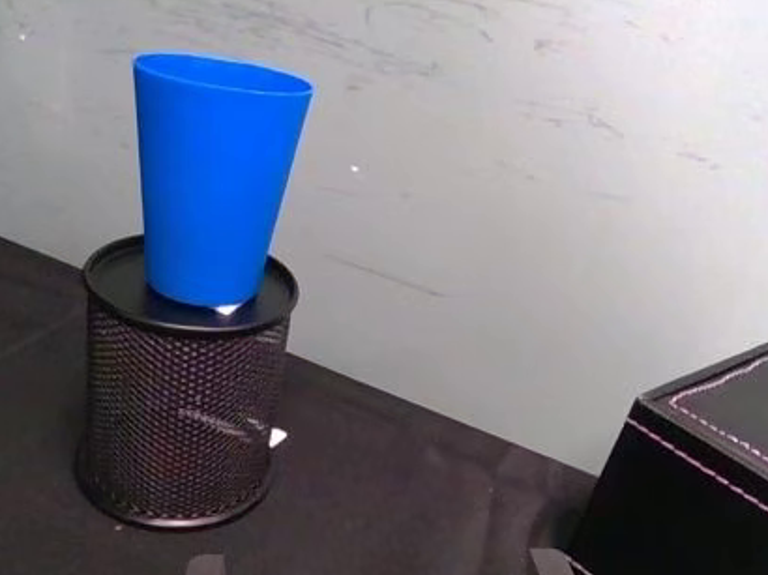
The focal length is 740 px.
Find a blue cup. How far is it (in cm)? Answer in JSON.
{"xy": [218, 120], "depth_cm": 23.4}
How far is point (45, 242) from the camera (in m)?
0.88
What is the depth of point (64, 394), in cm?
37.1
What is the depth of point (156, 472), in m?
0.29
